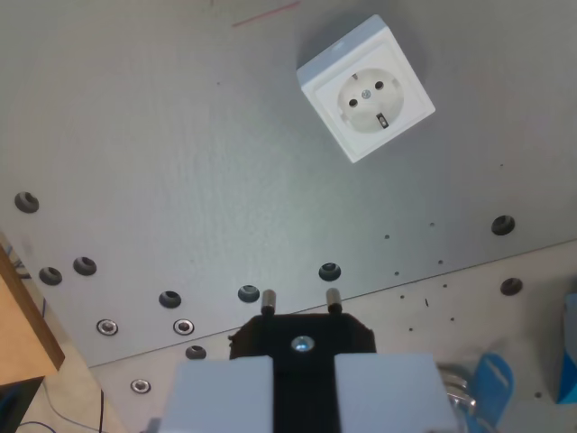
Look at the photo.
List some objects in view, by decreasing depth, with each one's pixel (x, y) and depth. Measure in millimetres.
1. shiny metal part: [141, 386]; 492 mm
2. shiny metal part: [448, 377]; 489 mm
3. shiny metal part: [456, 395]; 488 mm
4. blue plastic object: [492, 383]; 476 mm
5. shiny metal part: [181, 327]; 461 mm
6. shiny metal part: [108, 327]; 460 mm
7. white power socket: [362, 87]; 339 mm

